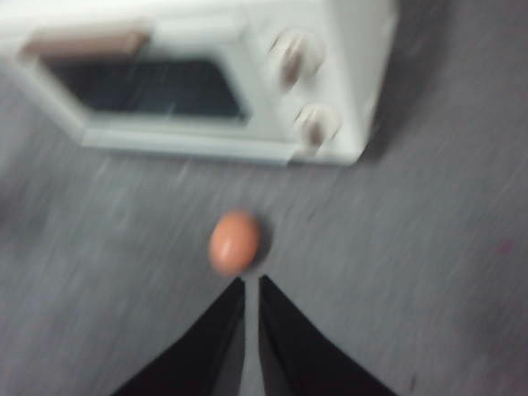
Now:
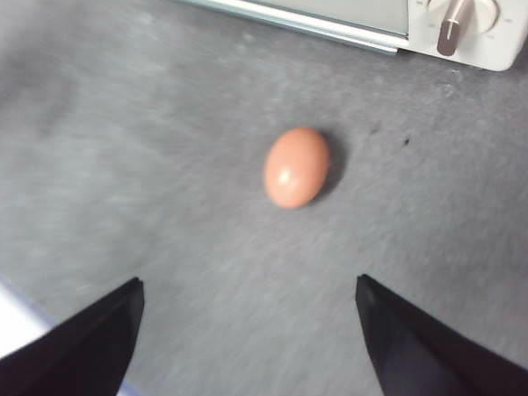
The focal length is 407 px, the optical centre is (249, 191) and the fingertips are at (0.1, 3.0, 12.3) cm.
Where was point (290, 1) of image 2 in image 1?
[209, 141]
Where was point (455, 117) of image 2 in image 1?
[340, 194]
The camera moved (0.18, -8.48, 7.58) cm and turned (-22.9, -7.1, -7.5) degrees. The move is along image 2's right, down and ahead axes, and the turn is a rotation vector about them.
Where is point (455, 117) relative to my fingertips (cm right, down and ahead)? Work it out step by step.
Same point in image 1: (340, 194)
Lens distortion: small
With the camera's turn undone = (340, 194) rotated by (22.9, 7.1, 7.5) degrees = (415, 37)
Parallax in y = 37 − 117 = -80 px
Pixels from centre = 37 − 191 = -154 px
Depth = (focal length × move down − pixels from centre × move ahead) ÷ parallax = (407 × (-8.48) − (-154) × 7.58) ÷ (-80) = (-3451.36 − (-1167.32)) ÷ (-80) = -2284.04 ÷ (-80) = 28.6 cm
Right of the camera = (x − centre x) × depth ÷ focal length = (455 − 249) × 28.6 ÷ 407 = 14.5 cm
Down from the camera = (y − centre y) × depth ÷ focal length = (117 − 191) × 28.6 ÷ 407 = -5.2 cm
From the fingertips = (right, down, depth) − fingertips = (14.5, -5.2, 28.6) − (0.1, 3.0, 12.3) = (14.4, -8.2, 16.3) cm
If I closed now, would that point be between the fingertips? no
